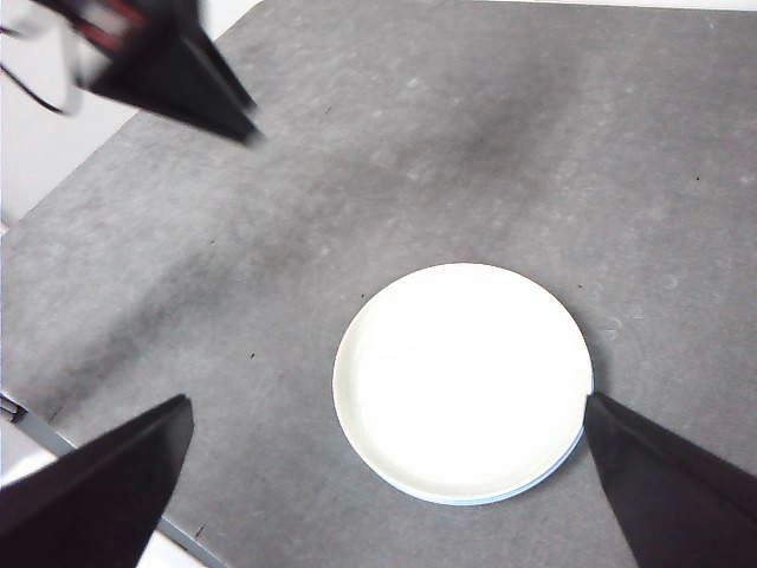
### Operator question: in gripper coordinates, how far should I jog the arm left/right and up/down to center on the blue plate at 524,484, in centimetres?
9.4 cm right; 19.1 cm down

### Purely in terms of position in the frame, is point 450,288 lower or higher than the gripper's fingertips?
higher

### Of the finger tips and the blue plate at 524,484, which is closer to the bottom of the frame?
the blue plate at 524,484

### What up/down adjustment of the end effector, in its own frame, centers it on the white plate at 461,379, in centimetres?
16.4 cm down

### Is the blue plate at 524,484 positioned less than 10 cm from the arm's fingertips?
no

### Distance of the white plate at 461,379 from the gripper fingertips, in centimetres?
33.0 cm

